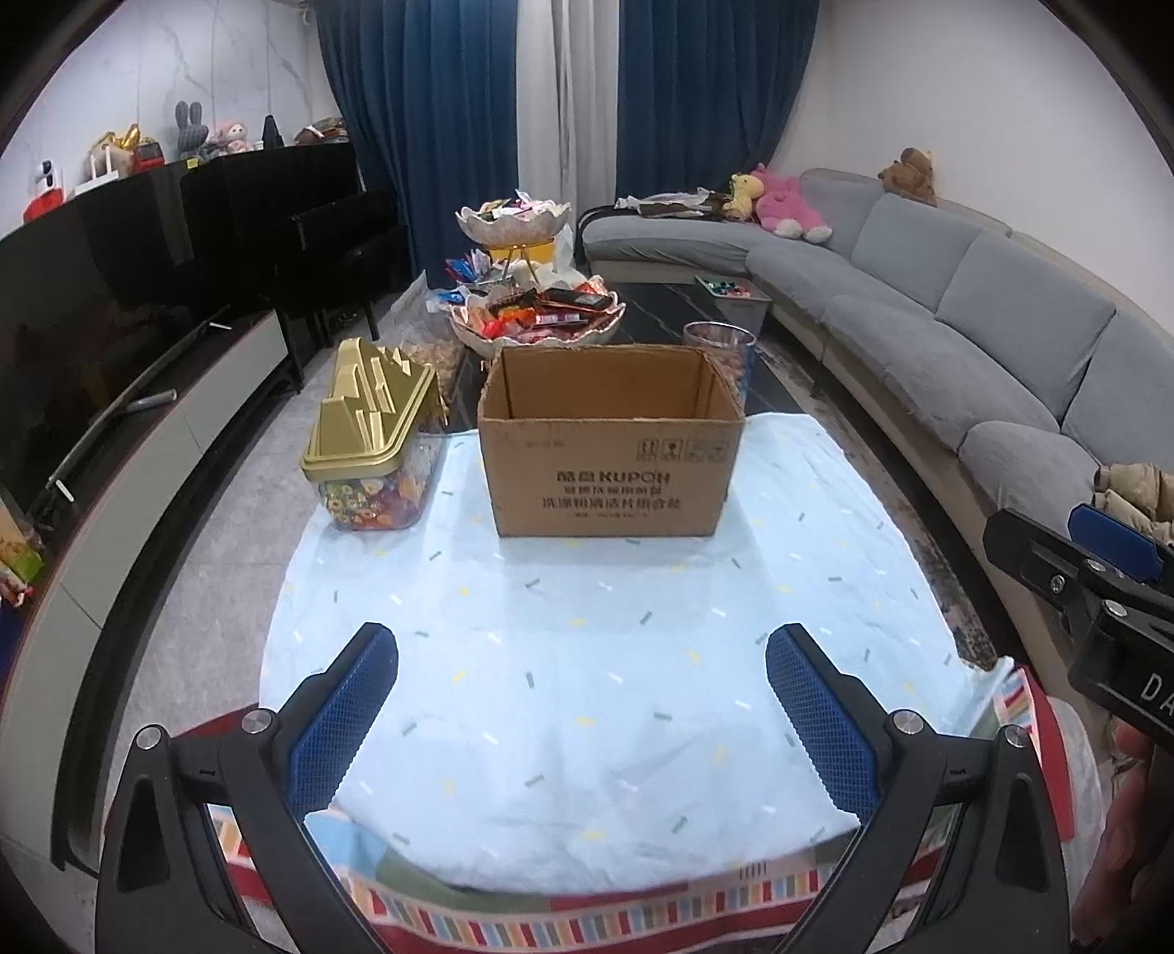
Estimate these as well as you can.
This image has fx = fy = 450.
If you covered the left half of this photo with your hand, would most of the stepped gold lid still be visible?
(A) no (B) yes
(A) no
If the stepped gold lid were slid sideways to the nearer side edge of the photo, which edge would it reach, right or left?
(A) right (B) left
(B) left
